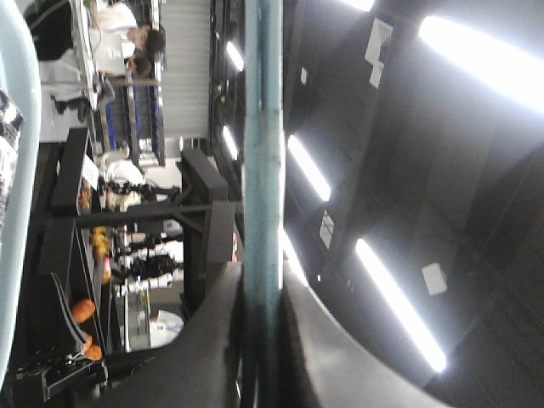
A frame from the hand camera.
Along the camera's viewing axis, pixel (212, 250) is 1.68 m out.
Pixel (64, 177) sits 2.03 m from the camera.
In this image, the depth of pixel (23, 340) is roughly 0.37 m.
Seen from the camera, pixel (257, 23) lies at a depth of 0.09 m.
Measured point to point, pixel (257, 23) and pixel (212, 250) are 1.63 m apart.
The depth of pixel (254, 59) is 0.10 m.
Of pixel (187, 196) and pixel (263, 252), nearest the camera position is pixel (263, 252).
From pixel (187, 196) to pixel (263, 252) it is 2.03 m.
